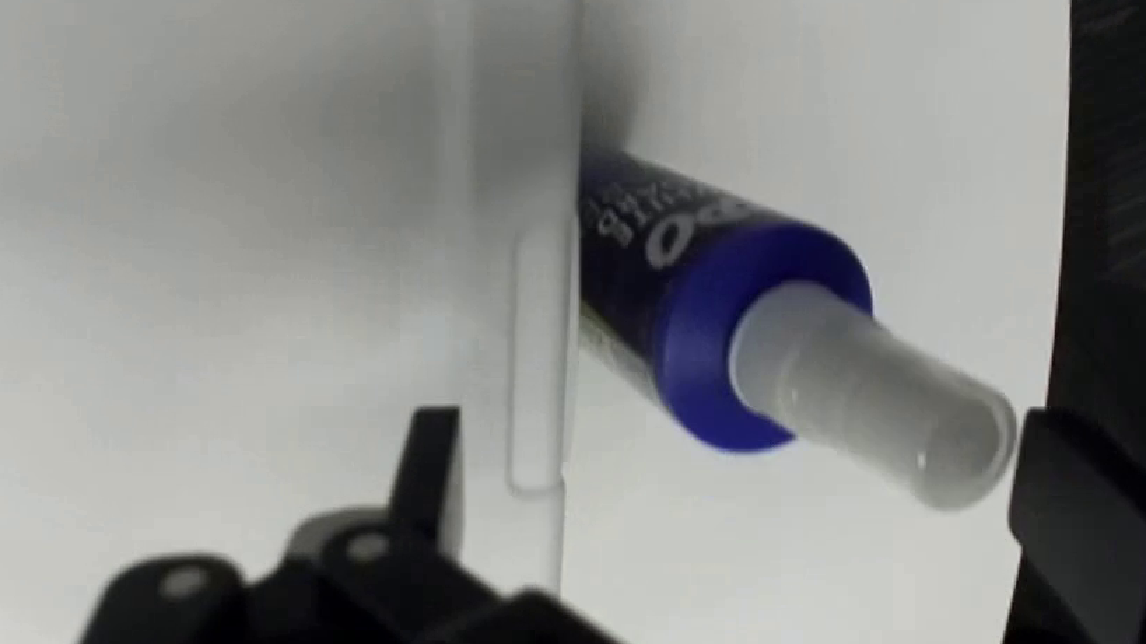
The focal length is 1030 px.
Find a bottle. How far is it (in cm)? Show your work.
Position in the image: (731, 325)
Opposite edges: (741, 451), (826, 233)
Size in the image = √((826 − 741)² + (451 − 233)²) = 234 px
Real size ≈ 4.8 cm
Distance = focal length × real size ÷ size in the image = 1030 × 4.8 ÷ 234 = 21.1 cm
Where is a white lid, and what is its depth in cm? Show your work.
Position in the image: (830, 374)
Opposite edges: (742, 320), (1001, 476)
Size in the image = √((1001 − 742)² + (476 − 320)²) = 302 px
Real size ≈ 5.6 cm
Distance = focal length × real size ÷ size in the image = 1030 × 5.6 ÷ 302 = 19.1 cm
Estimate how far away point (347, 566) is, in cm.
11.1
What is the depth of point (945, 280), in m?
0.41
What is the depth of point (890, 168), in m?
0.38
